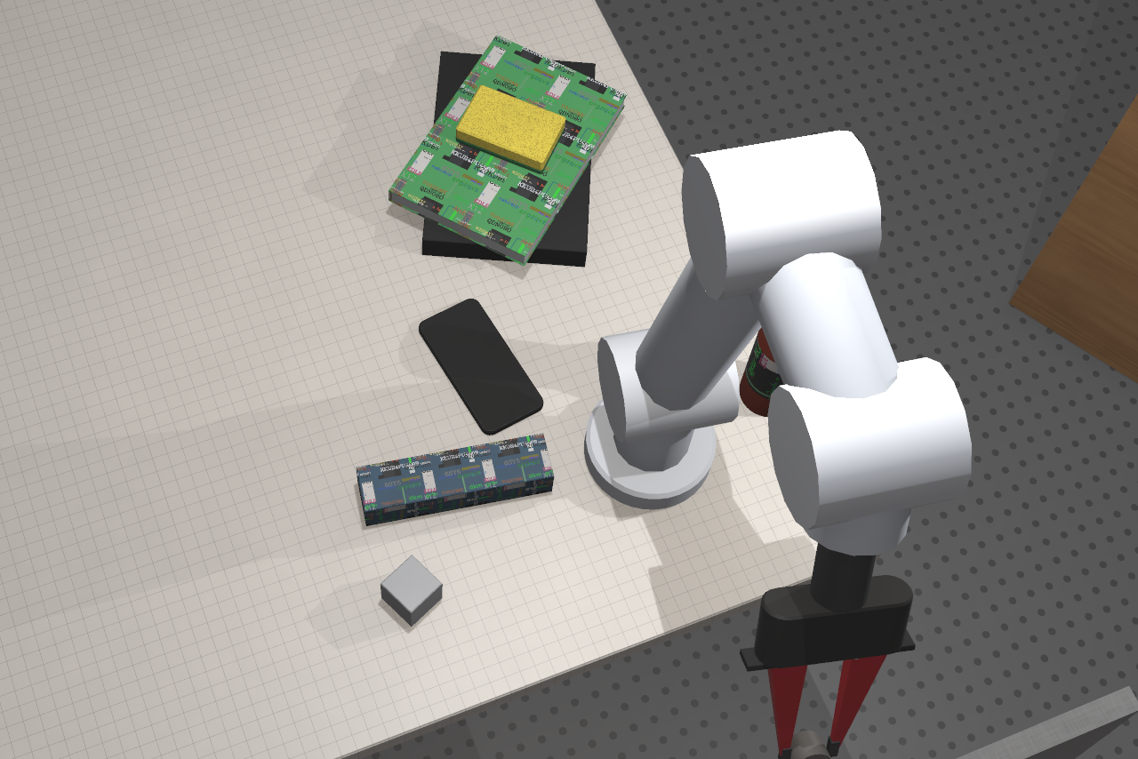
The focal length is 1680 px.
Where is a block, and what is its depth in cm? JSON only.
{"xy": [412, 590], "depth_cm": 159.5}
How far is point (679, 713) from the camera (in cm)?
233.1
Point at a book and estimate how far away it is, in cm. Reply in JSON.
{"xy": [497, 186], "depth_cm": 179.7}
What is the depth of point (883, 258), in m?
2.697
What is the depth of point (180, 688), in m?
1.579
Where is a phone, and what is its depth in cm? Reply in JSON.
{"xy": [480, 366], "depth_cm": 174.7}
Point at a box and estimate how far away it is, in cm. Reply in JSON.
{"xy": [454, 479], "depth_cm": 165.4}
